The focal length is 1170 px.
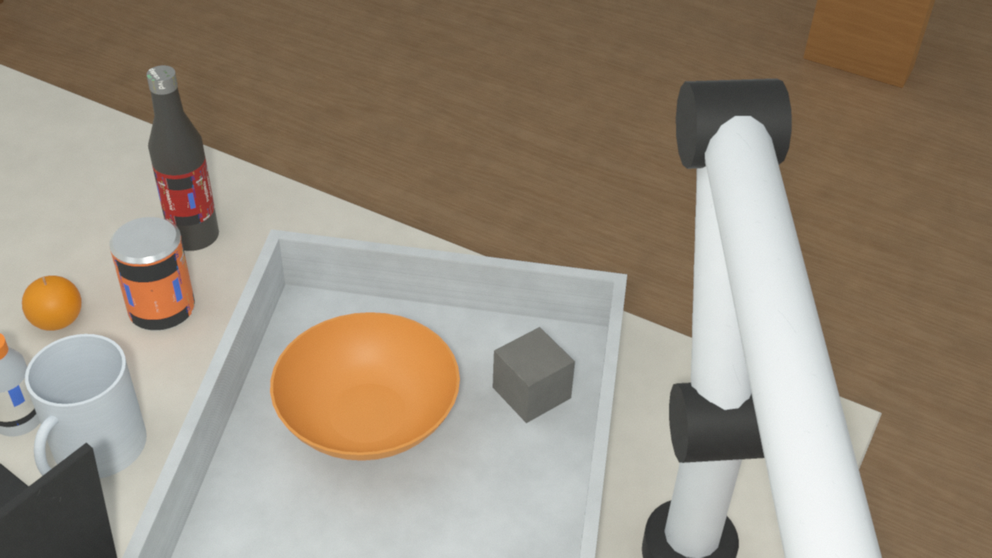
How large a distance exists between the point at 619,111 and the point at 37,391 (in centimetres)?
195.3

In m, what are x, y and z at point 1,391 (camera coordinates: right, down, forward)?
(-0.482, 0.109, 1.141)

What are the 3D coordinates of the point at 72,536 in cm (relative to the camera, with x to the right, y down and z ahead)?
(-35.7, 21.7, 98.8)

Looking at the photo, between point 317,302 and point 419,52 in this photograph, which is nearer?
point 317,302

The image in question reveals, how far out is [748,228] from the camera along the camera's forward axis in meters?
0.791

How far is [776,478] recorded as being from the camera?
0.675 m

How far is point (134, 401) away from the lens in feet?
3.752

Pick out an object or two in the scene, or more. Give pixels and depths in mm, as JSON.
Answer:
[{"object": "cube", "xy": [533, 374], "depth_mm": 1183}, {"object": "bottle", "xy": [180, 164], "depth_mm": 1305}]

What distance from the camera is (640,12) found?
3.194 meters

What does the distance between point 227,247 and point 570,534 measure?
0.559m

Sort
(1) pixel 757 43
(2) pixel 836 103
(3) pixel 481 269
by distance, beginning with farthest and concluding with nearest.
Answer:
(1) pixel 757 43 > (2) pixel 836 103 > (3) pixel 481 269

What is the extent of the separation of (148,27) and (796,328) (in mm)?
2682

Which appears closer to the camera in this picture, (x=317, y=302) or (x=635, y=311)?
(x=317, y=302)

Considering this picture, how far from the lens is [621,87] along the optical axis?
2933mm

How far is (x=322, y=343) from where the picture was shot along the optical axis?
4.055 ft

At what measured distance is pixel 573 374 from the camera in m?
1.211

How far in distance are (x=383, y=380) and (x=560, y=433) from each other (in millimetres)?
197

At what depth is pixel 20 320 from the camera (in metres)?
1.305
